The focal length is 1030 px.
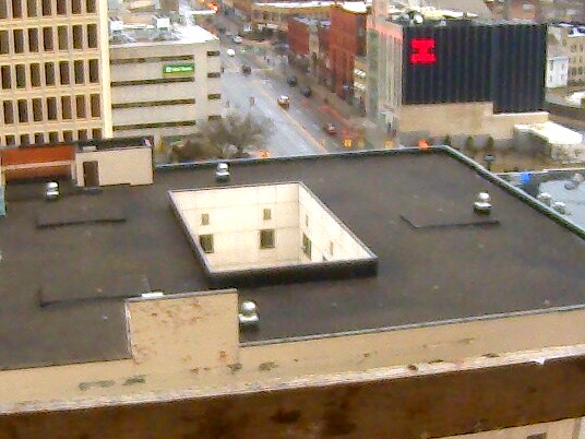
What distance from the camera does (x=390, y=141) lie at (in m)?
25.7

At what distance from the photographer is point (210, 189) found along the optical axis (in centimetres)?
1022

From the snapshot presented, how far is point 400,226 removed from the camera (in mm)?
9154

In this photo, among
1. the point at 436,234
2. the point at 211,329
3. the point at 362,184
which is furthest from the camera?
the point at 362,184

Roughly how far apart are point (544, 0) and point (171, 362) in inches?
1105

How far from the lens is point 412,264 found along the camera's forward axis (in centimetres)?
810

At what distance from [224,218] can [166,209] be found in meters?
0.64

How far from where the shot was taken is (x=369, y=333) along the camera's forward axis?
21.2 feet

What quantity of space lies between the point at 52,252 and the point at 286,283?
214 centimetres

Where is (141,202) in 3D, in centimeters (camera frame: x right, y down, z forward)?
(-152, -17, 1026)

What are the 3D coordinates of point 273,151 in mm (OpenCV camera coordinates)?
(-442, -1561, 23456)

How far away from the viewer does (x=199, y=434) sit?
1.99 meters

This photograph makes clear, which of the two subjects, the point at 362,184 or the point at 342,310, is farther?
the point at 362,184

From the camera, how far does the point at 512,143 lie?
24803 mm

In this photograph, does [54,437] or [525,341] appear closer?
[54,437]

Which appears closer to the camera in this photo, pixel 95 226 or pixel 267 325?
pixel 267 325

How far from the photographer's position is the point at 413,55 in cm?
2587

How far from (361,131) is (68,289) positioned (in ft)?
64.4

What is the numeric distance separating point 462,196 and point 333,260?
7.46 ft

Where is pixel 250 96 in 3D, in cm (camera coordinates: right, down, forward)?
(-124, -362, 3018)

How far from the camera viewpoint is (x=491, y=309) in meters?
7.13

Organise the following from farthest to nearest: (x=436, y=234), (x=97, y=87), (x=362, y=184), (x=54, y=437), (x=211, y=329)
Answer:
(x=97, y=87), (x=362, y=184), (x=436, y=234), (x=211, y=329), (x=54, y=437)

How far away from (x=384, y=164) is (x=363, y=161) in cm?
26
